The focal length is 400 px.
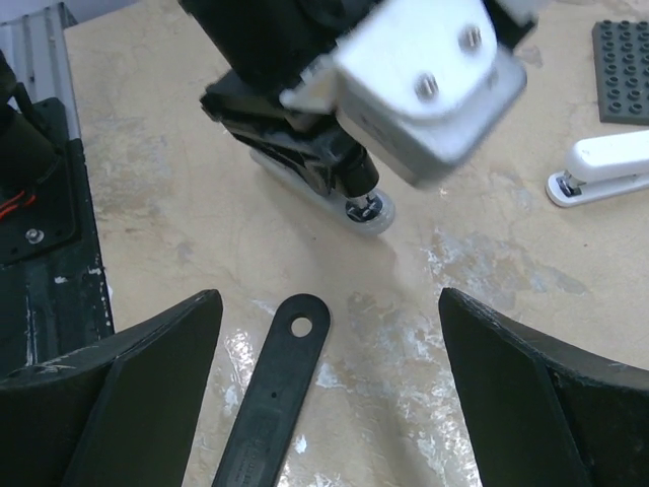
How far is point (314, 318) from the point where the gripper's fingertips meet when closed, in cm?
15.0

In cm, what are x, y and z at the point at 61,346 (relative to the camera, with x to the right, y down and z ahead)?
(-21.2, 7.6, 30.8)

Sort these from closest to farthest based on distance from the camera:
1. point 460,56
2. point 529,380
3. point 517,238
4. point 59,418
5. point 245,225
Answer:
1. point 59,418
2. point 529,380
3. point 460,56
4. point 517,238
5. point 245,225

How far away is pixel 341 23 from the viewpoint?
15.8 centimetres

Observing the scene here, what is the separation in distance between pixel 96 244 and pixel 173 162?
10.3 cm

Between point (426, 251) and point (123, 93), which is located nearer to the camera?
point (426, 251)

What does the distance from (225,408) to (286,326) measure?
7.0 cm

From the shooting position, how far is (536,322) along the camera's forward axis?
279 mm

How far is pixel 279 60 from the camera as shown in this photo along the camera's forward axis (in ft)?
0.525

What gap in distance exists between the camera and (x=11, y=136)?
339 mm

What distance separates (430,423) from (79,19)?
66.2cm

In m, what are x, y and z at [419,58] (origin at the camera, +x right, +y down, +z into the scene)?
(0.023, -0.050, 0.104)

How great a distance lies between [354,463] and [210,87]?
237 mm

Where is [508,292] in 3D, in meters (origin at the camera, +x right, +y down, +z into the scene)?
(0.129, 0.032, 0.291)

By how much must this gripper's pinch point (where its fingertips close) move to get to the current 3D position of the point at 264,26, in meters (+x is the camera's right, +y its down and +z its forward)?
(-0.025, -0.103, 0.002)

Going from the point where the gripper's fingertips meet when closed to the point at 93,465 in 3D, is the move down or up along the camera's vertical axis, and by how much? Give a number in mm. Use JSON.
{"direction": "down", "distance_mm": 21}

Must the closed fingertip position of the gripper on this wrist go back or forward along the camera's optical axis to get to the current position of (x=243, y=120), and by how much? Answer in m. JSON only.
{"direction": "forward", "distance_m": 0.046}

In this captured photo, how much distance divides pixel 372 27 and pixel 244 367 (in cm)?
24.6

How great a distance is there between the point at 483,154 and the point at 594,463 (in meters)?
0.320

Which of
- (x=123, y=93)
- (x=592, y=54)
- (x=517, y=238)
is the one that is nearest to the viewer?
(x=517, y=238)

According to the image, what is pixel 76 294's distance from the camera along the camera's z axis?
1.080 ft

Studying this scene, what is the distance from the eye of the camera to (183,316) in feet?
0.371

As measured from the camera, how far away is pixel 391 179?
0.349 meters

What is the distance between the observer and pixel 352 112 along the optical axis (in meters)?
0.119

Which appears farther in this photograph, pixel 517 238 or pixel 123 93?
pixel 123 93

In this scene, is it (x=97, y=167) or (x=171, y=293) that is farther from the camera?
(x=97, y=167)

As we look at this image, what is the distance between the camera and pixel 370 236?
32.5 cm
